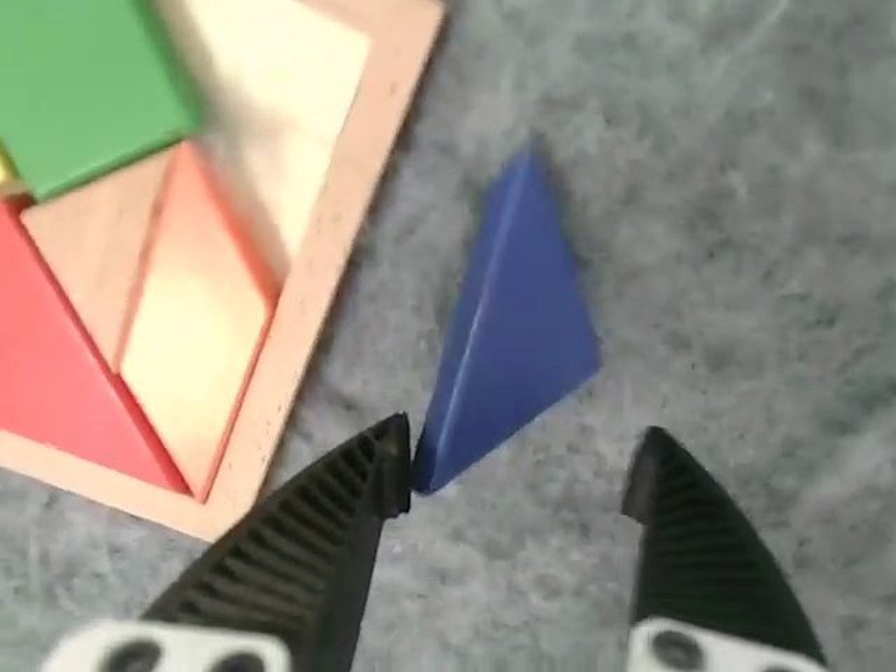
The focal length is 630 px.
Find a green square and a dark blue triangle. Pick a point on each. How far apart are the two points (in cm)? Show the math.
Green square: at (98, 91), depth ≈ 11.4 cm
Dark blue triangle: at (496, 346), depth ≈ 11.6 cm
Gap in the image plane ≈ 8.4 cm
Depth gap = 11.6 - 11.4 = 0.2 cm
Total distance = sqrt(gap in the image plane^2 + depth gap^2) = sqrt(8.4^2 + 0.2^2) = 8.4 cm
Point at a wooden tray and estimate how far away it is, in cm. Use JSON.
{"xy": [310, 87], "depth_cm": 12.1}
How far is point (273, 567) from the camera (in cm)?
8.7
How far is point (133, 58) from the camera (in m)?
0.112
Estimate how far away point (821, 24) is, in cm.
11.7
